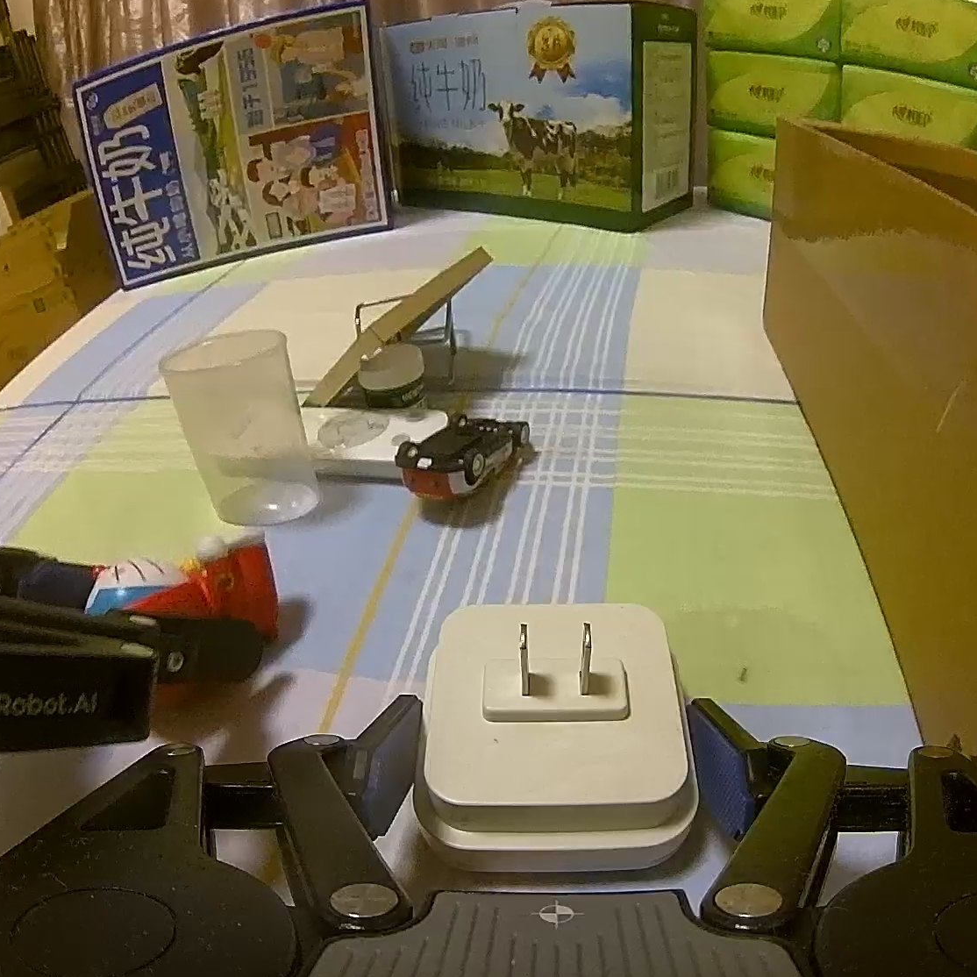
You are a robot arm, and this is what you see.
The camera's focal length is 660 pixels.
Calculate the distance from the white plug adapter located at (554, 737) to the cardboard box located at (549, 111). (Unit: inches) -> Around 19.9 inches.
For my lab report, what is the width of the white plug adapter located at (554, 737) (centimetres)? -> My estimate is 5.0 centimetres.
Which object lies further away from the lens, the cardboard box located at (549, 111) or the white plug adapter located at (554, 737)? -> The cardboard box is the farther one.
